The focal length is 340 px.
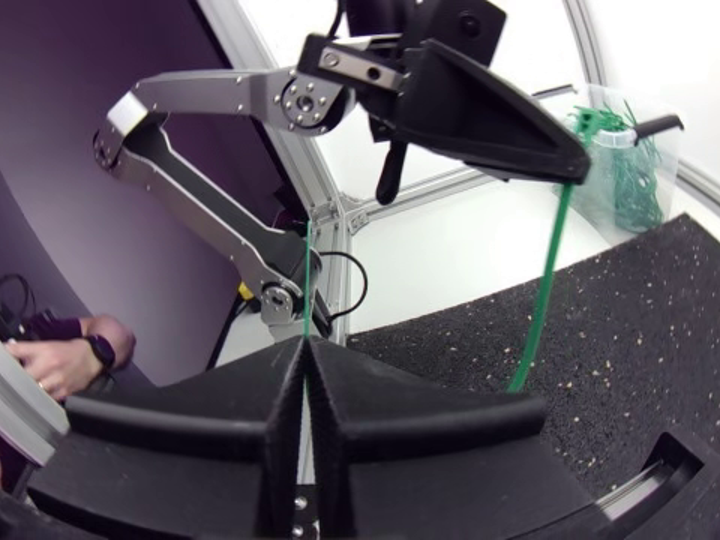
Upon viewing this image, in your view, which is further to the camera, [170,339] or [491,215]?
[170,339]

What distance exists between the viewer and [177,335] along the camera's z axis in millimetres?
1557

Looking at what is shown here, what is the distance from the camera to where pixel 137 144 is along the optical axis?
311 mm

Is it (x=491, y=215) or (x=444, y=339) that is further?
(x=491, y=215)

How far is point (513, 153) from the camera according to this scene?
11.0 centimetres

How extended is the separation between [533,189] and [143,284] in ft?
5.324

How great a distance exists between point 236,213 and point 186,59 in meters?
2.839

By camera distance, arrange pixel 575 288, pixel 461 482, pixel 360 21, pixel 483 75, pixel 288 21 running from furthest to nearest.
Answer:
pixel 288 21, pixel 575 288, pixel 360 21, pixel 483 75, pixel 461 482

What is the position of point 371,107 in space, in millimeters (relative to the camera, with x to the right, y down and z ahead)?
(7, -77, 149)

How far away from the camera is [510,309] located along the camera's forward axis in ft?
1.275

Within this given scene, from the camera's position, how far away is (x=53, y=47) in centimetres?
91.4

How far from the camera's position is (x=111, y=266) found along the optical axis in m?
1.236

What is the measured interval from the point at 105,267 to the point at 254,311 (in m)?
1.095

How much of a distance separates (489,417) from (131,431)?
48 millimetres

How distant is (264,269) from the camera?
34.8 cm

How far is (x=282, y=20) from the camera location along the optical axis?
1.763 feet

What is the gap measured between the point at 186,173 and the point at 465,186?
1.863 ft

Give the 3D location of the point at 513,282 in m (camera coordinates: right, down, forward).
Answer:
(0.213, 0.019, 0.438)

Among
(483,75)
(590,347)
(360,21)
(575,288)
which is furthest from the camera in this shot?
(575,288)

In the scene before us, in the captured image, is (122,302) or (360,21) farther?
(122,302)

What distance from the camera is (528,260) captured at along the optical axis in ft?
1.511

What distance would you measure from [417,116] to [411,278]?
0.413m

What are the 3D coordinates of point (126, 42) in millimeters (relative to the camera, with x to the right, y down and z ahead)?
(-1506, -1536, 1501)
